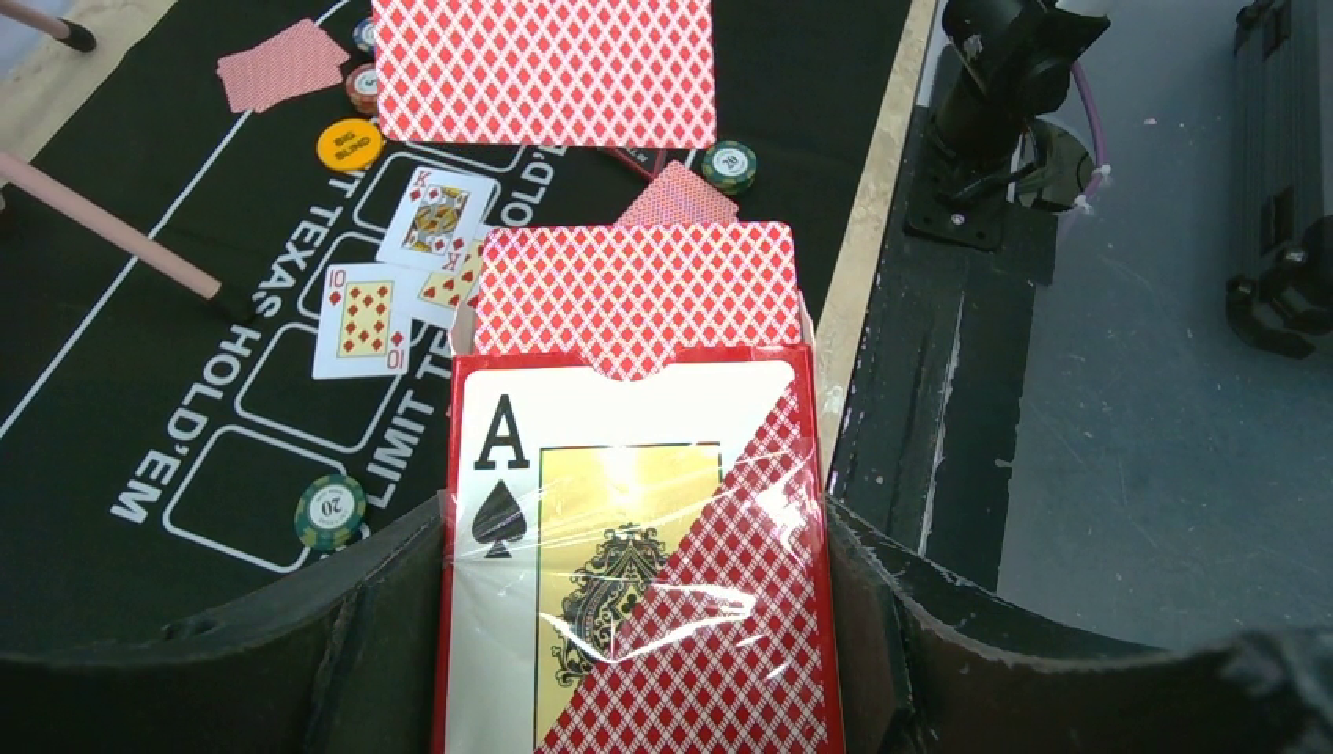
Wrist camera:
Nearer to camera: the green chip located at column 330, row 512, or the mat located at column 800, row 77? The green chip.
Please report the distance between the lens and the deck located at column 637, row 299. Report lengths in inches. 4.9 in.
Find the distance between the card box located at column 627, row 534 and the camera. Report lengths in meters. 0.109 m.
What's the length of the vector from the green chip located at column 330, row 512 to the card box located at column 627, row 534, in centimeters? 35.7 cm.
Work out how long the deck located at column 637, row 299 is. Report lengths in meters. 0.061 m.
